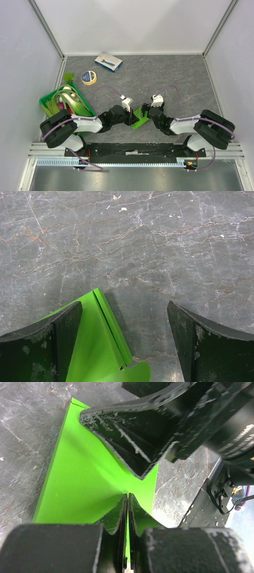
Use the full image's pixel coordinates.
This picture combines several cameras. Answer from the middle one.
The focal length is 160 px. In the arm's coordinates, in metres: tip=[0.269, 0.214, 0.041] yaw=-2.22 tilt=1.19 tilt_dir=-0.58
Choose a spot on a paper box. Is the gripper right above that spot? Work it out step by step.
Paper box: at (94, 342)
Where the gripper would land: (128, 310)
Gap right in the image ≈ -0.026 m
Gap up in the image ≈ -0.034 m
Image right, in the arm's axes = (cos(yaw), sin(yaw)) = (cos(-2.22), sin(-2.22)) = (-0.605, -0.797)
Image up, in the arm's axes = (-sin(yaw), cos(yaw)) = (0.797, -0.605)
Move = gap right · image right + gap up · image up = -0.026 · (-0.605, -0.797) + (-0.034) · (0.797, -0.605) = (-0.011, 0.041) m
New position = tip + move = (0.269, 0.214) + (-0.011, 0.041) = (0.258, 0.255) m
Length of the move = √((-0.011)² + 0.041²) = 0.042 m
Lined up (within 0.02 m)? 0.042 ≥ 0.02, so no
